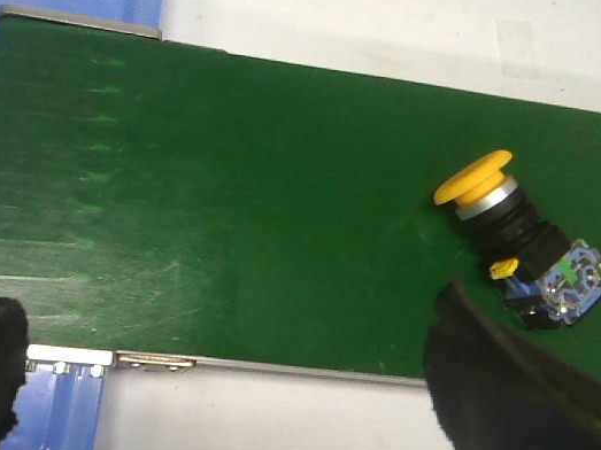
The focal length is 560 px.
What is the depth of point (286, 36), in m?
0.369
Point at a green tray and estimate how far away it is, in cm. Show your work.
Position in the image: (177, 199)
Edges: (250, 361), (295, 66)
Size in pixels = sqrt((295 - 250)^2 + (361 - 66)^2) = 298 px
Real size: about 14.6 cm
Depth = focal length * real size / size in pixels = 560 * 14.6 / 298 = 27.4 cm
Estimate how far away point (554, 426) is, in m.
0.068
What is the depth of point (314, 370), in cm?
24.4
